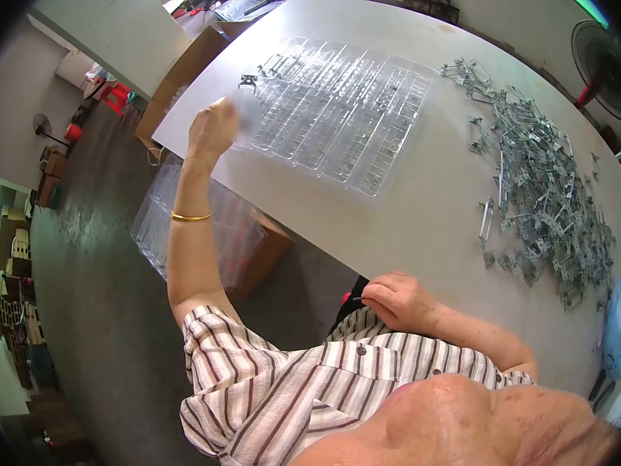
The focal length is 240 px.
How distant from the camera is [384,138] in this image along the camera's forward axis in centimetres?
39.0

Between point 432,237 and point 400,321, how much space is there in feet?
0.552

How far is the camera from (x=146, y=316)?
1.344 meters

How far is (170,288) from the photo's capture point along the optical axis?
311 mm

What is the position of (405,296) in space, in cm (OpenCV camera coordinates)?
(14.4, 9.5, 33.0)

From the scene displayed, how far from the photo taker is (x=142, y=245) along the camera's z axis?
69.0 cm

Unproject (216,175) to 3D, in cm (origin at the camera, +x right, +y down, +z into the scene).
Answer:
(-22.8, -14.0, 53.4)

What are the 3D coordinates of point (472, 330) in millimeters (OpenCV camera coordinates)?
(270, 161, 305)

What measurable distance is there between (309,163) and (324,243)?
0.153 metres

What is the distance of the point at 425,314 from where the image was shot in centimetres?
33.1

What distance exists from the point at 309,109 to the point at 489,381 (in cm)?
55.0

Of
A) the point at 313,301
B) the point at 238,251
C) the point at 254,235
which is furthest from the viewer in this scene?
the point at 313,301

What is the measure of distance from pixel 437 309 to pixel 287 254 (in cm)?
94.6

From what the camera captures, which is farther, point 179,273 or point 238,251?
point 238,251

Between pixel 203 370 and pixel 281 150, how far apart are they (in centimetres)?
38.2

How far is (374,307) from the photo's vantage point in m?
0.359

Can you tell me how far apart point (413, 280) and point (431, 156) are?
251 millimetres

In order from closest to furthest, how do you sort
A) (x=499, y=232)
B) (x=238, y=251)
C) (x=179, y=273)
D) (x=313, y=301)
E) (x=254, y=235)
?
(x=179, y=273) < (x=499, y=232) < (x=238, y=251) < (x=254, y=235) < (x=313, y=301)

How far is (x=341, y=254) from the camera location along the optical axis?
17.42 inches

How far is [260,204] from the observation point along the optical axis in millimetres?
498

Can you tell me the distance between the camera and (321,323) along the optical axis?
3.726ft

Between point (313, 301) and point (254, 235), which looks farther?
point (313, 301)
